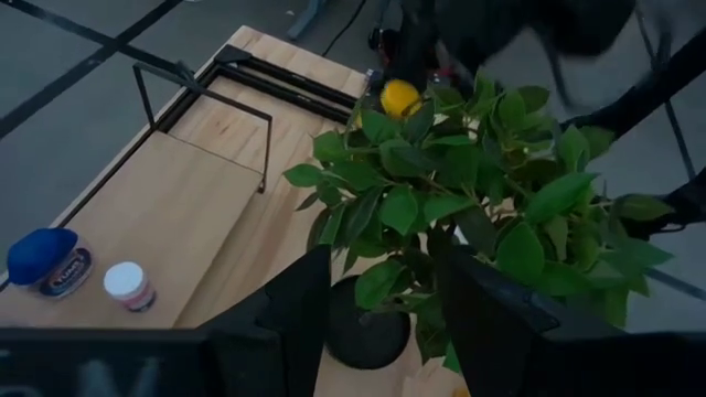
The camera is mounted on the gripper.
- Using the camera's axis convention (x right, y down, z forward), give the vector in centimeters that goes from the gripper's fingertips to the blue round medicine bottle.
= (-33.7, 4.2, 26.8)
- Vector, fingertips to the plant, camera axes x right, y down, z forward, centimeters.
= (6.3, -4.1, 11.6)
